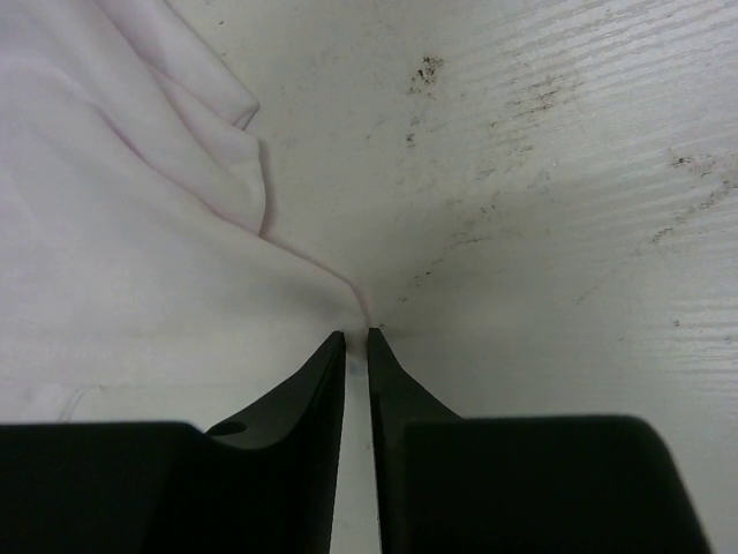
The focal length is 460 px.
Point <449, 367> sits 14.5 centimetres from the camera.
In terms of distance to the camera, between point <556, 216> and point <210, 255> the larger belongs to point <210, 255>.
From the viewpoint of this photo, point <248, 358> is 17.0 centimetres away.
The distance of point <469, 167> from point <210, 255> is about 9.3 centimetres.
The z-distance from the camera to point <92, 241> is 18.0 centimetres.
The distance between the lens and point <469, 167> is 12.7 centimetres.
Point <178, 368> sits 18.3 centimetres from the camera.
